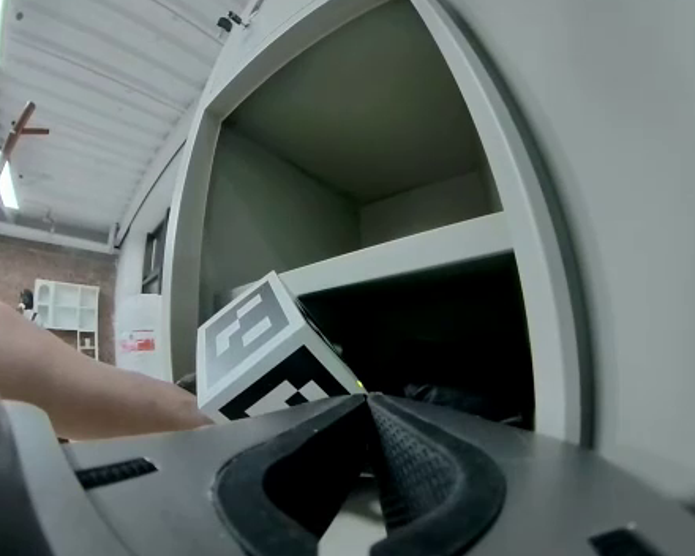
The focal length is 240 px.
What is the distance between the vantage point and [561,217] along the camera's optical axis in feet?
0.168

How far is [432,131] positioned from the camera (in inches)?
12.83

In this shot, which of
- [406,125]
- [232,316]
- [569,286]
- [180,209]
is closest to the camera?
[569,286]

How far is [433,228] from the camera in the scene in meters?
0.470

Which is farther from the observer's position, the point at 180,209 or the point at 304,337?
the point at 180,209

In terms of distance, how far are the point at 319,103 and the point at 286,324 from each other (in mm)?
288

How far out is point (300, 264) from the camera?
1.224 ft

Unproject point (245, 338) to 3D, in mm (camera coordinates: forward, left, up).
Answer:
(112, 50, -30)

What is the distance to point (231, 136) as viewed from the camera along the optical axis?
283 mm

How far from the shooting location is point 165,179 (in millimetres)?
2046

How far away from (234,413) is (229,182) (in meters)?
0.277

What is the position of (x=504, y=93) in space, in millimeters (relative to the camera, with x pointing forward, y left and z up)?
(60, -53, 64)

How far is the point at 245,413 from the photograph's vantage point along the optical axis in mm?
98

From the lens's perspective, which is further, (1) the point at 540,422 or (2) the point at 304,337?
(2) the point at 304,337

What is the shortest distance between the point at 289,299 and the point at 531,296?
102mm

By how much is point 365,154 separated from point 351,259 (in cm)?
30.1

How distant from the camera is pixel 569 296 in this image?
0.045m

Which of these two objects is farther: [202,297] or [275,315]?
[202,297]

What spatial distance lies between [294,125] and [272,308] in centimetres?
29.1

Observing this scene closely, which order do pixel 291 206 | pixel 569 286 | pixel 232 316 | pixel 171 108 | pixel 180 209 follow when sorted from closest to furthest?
pixel 569 286 < pixel 232 316 < pixel 180 209 < pixel 291 206 < pixel 171 108

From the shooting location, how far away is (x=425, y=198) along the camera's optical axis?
48.4 cm

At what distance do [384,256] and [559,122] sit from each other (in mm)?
106

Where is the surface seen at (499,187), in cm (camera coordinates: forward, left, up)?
(6.0, -4.5, 2.7)
